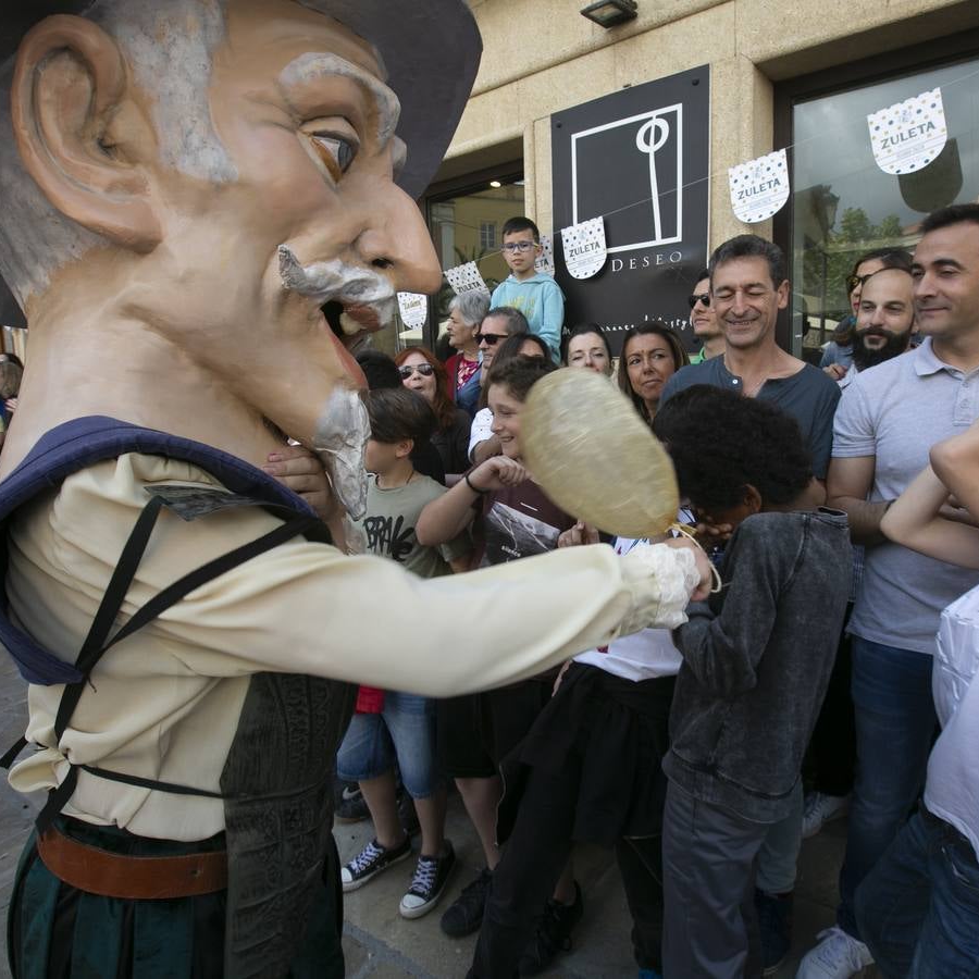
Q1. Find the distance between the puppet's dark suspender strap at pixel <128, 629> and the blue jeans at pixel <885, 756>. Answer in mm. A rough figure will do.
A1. 1579mm

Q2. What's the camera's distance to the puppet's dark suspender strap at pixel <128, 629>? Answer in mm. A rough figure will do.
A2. 890mm

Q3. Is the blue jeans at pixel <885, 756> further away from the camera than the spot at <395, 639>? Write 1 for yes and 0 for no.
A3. 1

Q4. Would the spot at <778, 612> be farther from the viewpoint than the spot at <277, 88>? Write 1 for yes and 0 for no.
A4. 1

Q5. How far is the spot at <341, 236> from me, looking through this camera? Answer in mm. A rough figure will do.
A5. 1033mm

